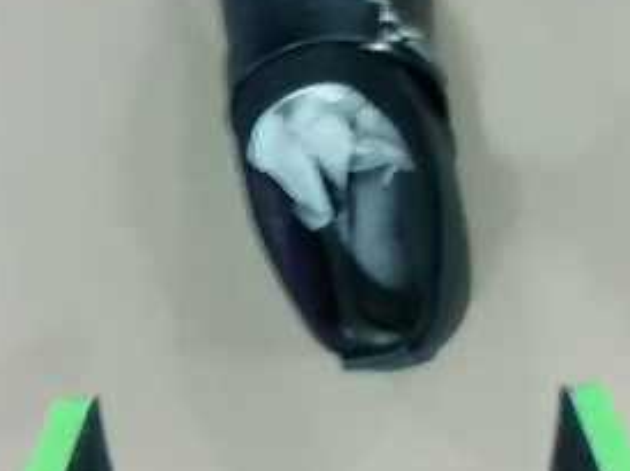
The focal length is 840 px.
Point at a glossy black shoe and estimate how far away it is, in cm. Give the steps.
Position in the image: (325, 42)
Edges: (225, 73), (425, 42)
Size in the image = sqrt((425 - 225)^2 + (73 - 42)^2) = 202 px
Actual size ≈ 7.5 cm
Depth = focal length * actual size / size in the image = 840 * 7.5 / 202 = 31.2 cm
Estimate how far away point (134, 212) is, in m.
0.407
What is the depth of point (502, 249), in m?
0.372
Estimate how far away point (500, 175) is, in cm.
36.9
